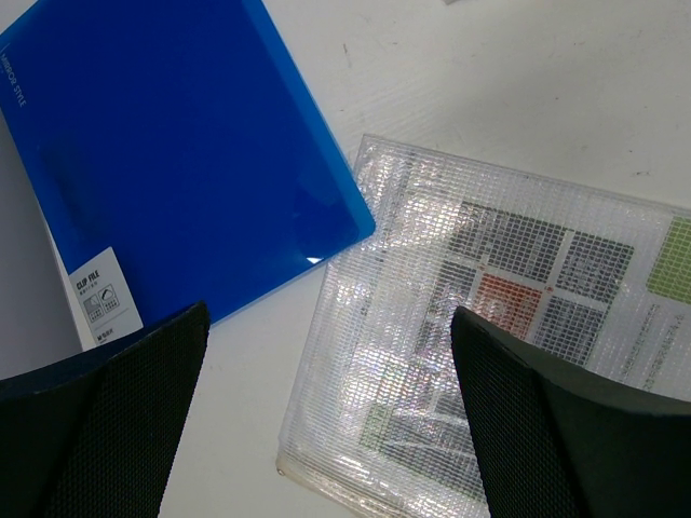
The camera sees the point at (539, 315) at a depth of 23.5 cm.
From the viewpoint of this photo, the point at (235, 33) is 29.3 cm away.
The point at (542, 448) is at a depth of 7.9 cm.
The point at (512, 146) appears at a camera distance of 23.8 cm.
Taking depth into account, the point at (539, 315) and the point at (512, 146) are 9.7 cm apart.
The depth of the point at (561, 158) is 22.9 cm.
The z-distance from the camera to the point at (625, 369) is 22.1 cm.
